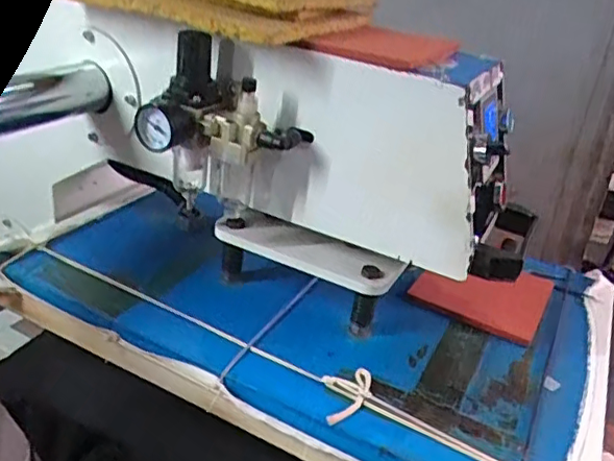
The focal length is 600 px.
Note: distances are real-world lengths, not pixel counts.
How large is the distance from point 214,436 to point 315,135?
0.306 meters

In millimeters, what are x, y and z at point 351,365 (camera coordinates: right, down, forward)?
(41, 122, 541)

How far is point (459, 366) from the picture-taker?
1.812 ft

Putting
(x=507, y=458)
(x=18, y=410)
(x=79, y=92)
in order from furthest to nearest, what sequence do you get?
(x=18, y=410) > (x=79, y=92) > (x=507, y=458)

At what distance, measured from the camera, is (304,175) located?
549 mm

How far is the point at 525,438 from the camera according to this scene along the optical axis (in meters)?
0.483

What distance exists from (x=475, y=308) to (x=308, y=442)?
0.256 meters

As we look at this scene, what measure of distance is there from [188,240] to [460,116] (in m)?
0.399

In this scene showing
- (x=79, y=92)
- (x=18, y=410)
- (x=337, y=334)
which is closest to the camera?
(x=337, y=334)

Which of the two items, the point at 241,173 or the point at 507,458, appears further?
the point at 241,173

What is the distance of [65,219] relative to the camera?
0.741 m

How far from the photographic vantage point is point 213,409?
53.4 cm

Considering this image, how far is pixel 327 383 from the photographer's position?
51.2 cm

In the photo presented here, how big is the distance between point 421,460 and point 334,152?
0.260 meters

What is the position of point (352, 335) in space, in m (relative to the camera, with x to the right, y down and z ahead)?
(0.044, 0.101, 0.577)

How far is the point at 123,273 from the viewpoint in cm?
76.0

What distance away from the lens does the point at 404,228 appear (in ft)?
1.692

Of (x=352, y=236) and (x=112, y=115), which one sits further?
(x=112, y=115)

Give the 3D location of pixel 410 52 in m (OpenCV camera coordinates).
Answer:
(0.101, -0.174, 0.584)

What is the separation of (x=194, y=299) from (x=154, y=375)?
0.119 m

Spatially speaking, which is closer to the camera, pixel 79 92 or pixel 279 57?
pixel 279 57

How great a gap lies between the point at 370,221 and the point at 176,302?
253mm

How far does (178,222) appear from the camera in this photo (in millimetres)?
737
